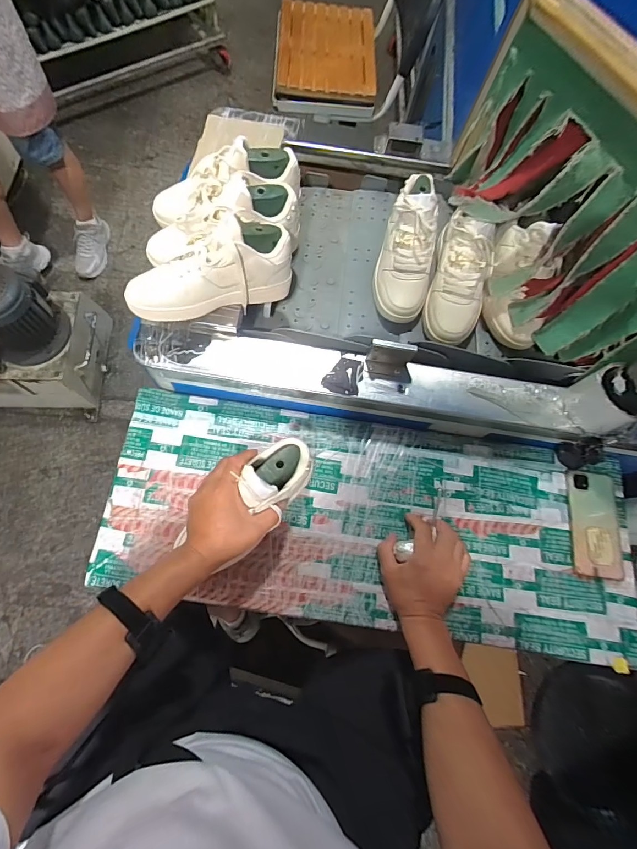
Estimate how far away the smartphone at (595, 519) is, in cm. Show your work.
Edges: (590, 472), (599, 578)
Real span across the line of sight ~ 17.1 cm
Span in pixels = sqrt((599 - 590)**2 + (578 - 472)**2) = 106 px
Focal length ~ 380 px
Distance = focal length * real span / span in pixels = 380 * 17.1 / 106 = 61.3 cm
